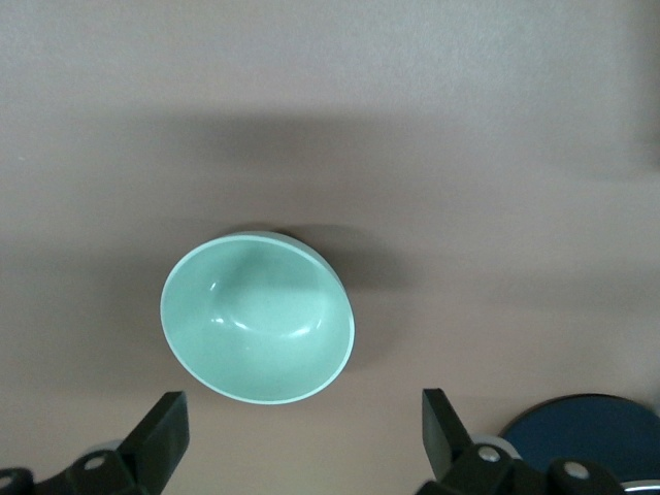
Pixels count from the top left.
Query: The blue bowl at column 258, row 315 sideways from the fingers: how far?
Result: left by 0.048 meters
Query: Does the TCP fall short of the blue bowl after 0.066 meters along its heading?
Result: yes
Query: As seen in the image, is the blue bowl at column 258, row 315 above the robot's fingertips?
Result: yes
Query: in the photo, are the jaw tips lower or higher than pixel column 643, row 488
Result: higher
